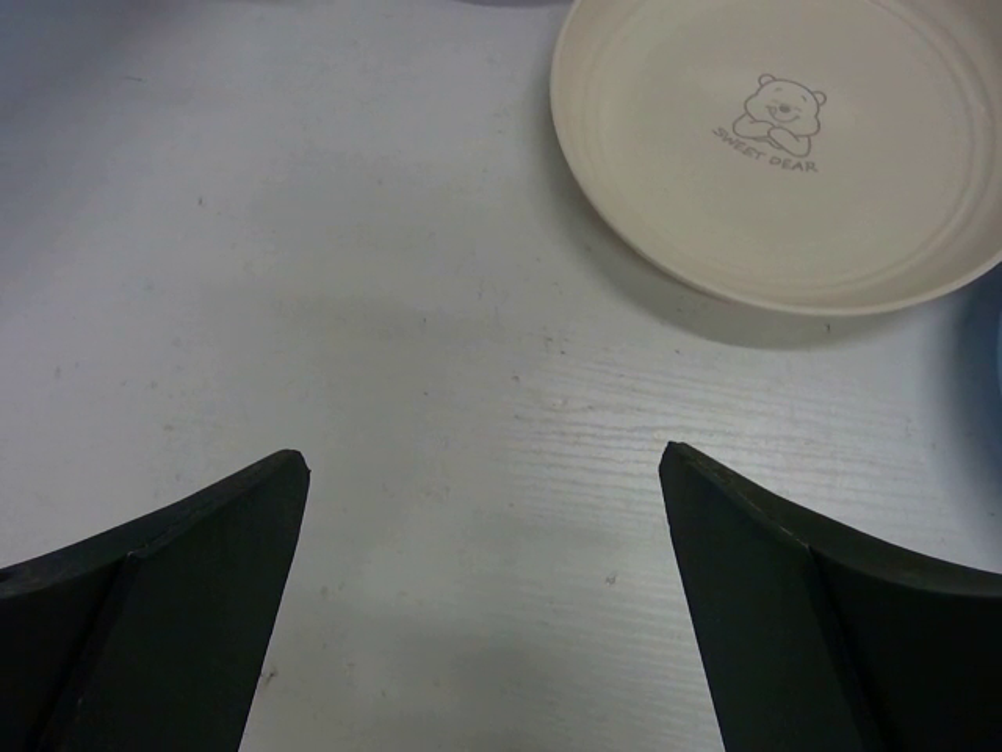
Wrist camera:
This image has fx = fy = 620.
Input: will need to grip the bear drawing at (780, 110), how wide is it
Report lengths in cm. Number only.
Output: 3.3
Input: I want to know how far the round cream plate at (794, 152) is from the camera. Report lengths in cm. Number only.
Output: 26.2
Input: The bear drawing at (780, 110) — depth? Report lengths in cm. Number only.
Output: 26.8
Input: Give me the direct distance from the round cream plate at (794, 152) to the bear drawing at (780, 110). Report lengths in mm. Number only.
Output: 22
